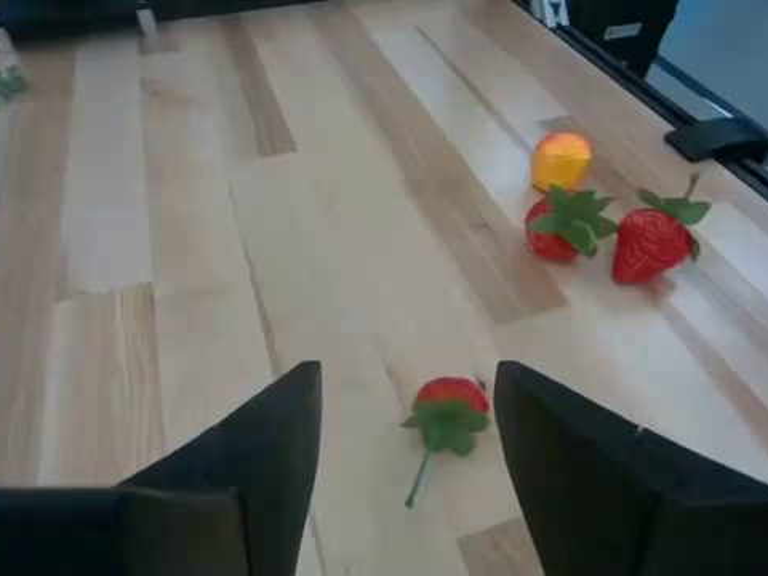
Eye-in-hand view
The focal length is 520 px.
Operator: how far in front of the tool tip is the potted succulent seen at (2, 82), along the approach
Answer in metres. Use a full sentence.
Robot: To be level with the potted succulent seen at (2, 82), the gripper must still advance 0.277 metres.
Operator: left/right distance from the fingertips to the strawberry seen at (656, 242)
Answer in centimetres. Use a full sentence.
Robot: The side-to-side move that centers the gripper on the strawberry seen at (656, 242) is 11.4 centimetres right.
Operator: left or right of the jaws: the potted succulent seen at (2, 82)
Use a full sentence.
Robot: To reach the potted succulent seen at (2, 82), the hand has to go left.
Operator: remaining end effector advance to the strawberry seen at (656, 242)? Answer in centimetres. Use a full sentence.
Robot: The along-axis distance from the fingertips to the strawberry seen at (656, 242) works out to 12.2 centimetres.
